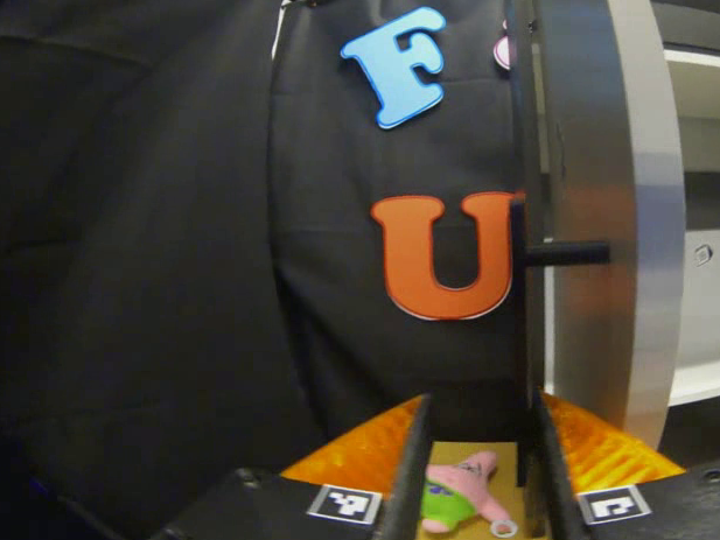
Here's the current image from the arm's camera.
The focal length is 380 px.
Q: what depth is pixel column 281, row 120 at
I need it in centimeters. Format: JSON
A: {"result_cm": 80.3}
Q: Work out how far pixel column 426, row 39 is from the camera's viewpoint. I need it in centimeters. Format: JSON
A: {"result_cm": 70.7}
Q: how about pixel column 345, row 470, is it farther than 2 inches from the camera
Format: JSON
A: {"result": true}
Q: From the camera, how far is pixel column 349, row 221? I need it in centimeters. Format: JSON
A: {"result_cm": 81.2}
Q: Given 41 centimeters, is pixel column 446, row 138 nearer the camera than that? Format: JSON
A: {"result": false}
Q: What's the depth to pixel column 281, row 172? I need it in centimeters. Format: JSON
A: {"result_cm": 82.3}
